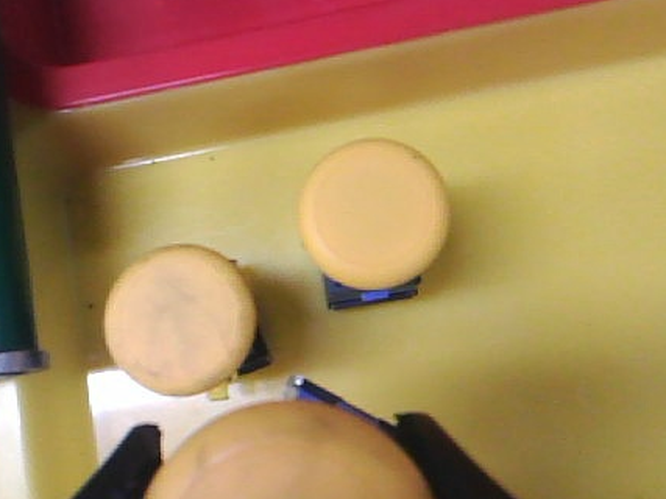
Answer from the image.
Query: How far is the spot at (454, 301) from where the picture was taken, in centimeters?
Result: 26.6 centimeters
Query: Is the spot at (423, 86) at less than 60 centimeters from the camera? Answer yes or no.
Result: Yes
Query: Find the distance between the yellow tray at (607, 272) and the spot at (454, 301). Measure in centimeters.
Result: 5.2 centimeters
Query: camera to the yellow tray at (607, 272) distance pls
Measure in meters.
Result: 0.268 meters
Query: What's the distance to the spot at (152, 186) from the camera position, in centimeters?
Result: 27.1 centimeters
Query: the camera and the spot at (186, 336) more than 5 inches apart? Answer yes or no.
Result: Yes
